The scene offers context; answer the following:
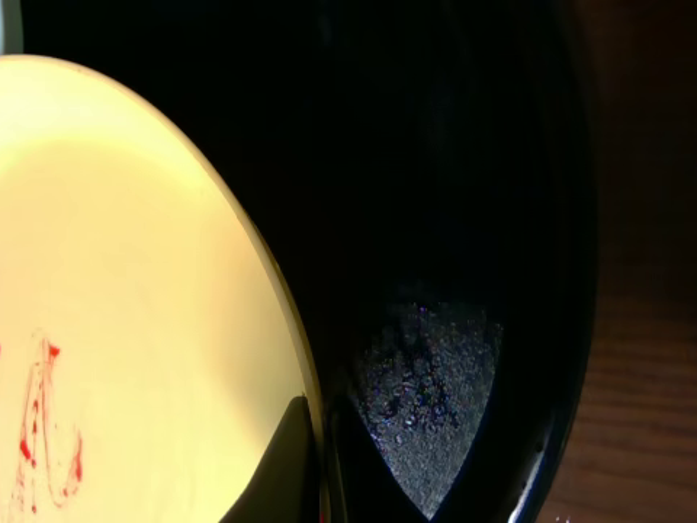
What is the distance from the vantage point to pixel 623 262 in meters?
0.14

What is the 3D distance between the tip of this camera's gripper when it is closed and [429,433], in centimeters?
6.1

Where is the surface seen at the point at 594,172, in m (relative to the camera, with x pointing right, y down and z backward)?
(0.067, -0.024, -0.134)

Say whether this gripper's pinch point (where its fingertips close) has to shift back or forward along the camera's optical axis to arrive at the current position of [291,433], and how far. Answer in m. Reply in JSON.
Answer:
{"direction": "back", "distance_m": 0.020}

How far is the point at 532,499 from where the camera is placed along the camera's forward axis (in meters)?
0.14

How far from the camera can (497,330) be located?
13.9 centimetres

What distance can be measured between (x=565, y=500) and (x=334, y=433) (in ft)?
0.34

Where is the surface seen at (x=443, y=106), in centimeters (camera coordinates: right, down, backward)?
(2.6, -4.4, -13.6)

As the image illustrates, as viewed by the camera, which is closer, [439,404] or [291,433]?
[291,433]

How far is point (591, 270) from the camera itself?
0.14 m

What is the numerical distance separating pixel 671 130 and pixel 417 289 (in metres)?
0.08

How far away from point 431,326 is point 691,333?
0.225 ft

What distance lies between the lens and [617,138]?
0.13 m

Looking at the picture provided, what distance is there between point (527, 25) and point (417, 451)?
0.411ft

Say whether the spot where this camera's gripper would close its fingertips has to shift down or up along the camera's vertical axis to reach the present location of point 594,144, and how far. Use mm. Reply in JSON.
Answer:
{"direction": "up", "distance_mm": 66}

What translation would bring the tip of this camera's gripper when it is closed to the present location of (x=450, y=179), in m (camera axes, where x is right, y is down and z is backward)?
(0.037, -0.058, -0.043)

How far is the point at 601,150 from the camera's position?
0.13 m

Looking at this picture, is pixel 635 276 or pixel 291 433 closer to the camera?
pixel 291 433

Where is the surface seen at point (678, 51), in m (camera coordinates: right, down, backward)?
(0.085, -0.054, -0.129)

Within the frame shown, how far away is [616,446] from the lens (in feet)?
0.46

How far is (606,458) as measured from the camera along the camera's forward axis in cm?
14.2

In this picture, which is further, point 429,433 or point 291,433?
point 429,433

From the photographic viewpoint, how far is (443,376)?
0.14 metres

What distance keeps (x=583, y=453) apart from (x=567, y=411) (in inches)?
0.68
